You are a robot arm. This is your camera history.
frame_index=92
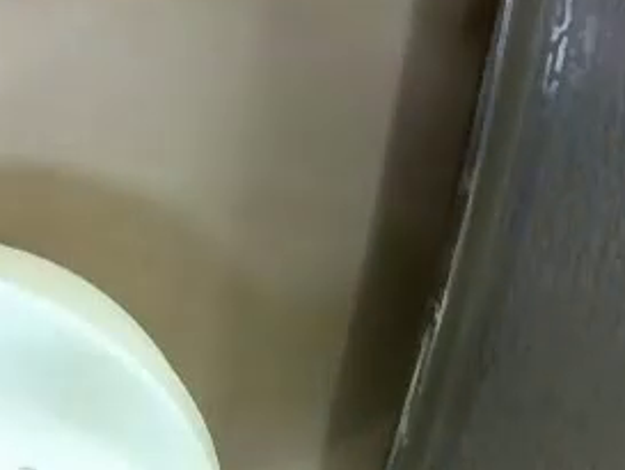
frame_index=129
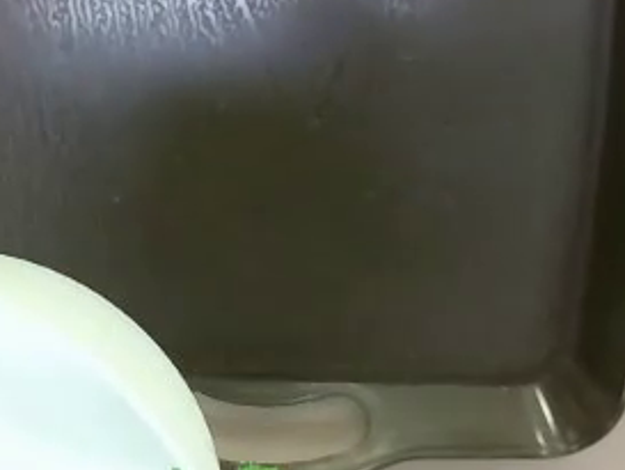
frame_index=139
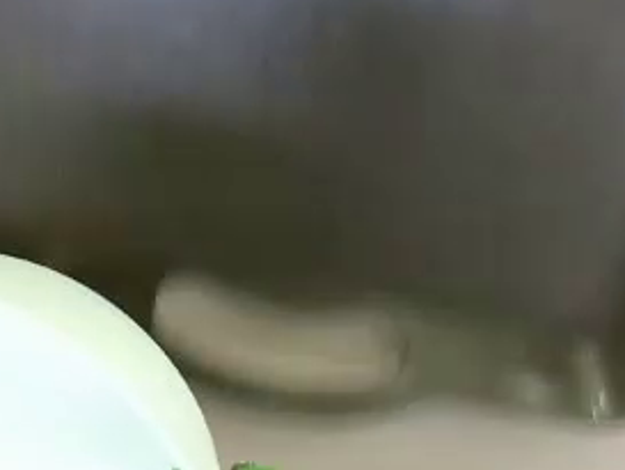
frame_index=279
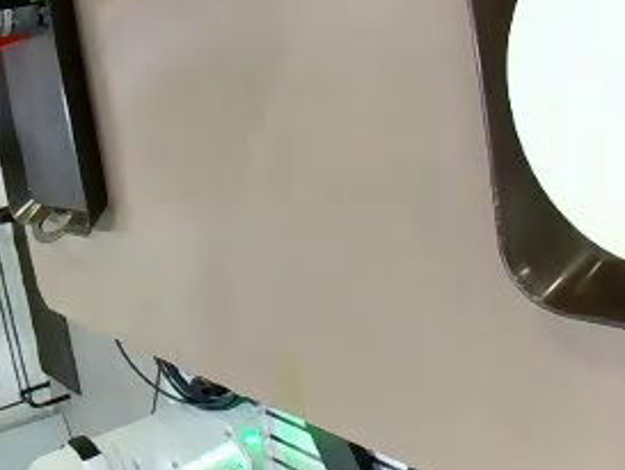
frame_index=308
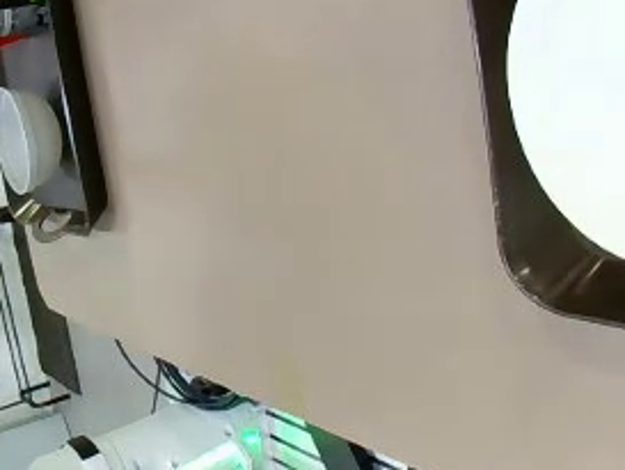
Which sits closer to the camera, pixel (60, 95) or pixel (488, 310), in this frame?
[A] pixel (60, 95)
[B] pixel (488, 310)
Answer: [B]
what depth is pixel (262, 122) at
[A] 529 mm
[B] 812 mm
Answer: [A]
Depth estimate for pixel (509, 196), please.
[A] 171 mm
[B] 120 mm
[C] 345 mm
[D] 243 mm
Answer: [C]
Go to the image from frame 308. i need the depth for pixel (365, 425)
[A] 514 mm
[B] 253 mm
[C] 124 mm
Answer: [A]
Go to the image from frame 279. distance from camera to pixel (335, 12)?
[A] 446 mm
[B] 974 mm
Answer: [A]
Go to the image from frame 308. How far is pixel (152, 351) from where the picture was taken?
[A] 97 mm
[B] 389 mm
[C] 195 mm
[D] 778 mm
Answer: [D]
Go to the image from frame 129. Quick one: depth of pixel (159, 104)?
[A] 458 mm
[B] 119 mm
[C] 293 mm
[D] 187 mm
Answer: [C]
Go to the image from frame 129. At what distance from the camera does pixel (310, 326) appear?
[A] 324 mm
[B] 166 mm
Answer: [A]
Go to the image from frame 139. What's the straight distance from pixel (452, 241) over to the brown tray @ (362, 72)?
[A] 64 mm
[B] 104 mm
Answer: [A]
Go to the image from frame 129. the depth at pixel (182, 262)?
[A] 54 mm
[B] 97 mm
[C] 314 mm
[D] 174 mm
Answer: [C]
